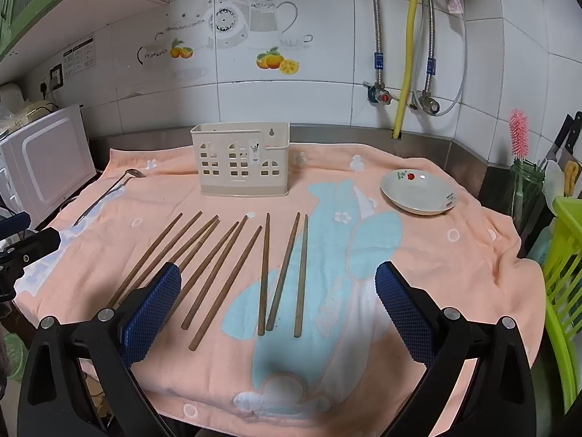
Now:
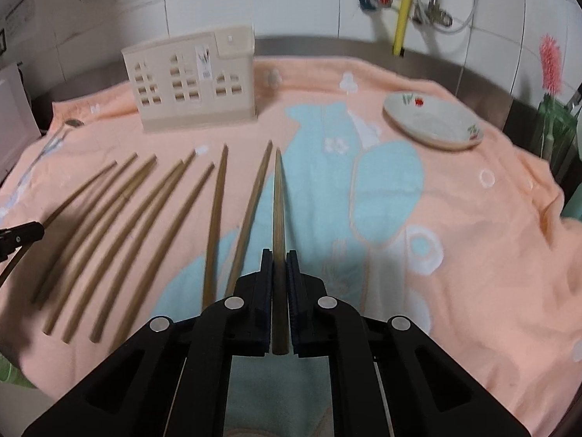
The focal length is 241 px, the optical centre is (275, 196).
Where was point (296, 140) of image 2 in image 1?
[315, 212]
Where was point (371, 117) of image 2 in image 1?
[371, 192]
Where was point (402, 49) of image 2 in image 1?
[400, 132]
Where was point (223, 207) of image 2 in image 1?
[269, 255]
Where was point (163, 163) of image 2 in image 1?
[222, 221]
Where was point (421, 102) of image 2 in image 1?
[412, 176]
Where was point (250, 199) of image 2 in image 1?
[286, 251]
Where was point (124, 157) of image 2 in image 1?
[192, 213]
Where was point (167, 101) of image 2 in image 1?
[224, 175]
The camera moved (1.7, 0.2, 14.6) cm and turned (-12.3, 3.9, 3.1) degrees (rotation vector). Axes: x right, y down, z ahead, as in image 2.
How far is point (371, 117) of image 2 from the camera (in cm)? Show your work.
In image 1: (371, 192)
Lens distortion: too large to triangulate
Estimated depth: about 36.0 cm
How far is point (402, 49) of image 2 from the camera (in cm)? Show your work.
In image 1: (400, 132)
Lens distortion: too large to triangulate
Estimated depth: about 35.9 cm
